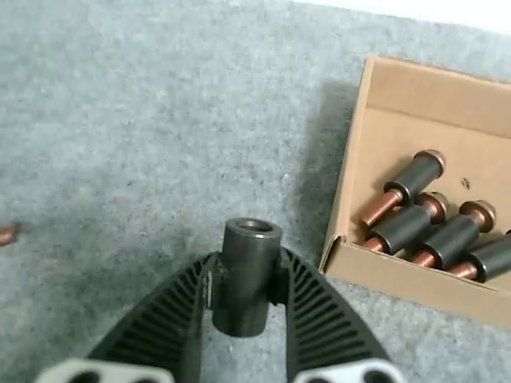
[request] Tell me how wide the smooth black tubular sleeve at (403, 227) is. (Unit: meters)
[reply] 0.017 meters
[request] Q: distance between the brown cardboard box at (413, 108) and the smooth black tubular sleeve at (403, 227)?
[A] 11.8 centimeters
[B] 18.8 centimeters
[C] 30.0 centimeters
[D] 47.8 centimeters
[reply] [A] 11.8 centimeters
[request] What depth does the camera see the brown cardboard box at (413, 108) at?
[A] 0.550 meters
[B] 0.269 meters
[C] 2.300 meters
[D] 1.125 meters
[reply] [B] 0.269 meters
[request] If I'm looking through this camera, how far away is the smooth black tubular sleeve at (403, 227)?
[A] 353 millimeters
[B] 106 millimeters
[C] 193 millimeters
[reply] [C] 193 millimeters
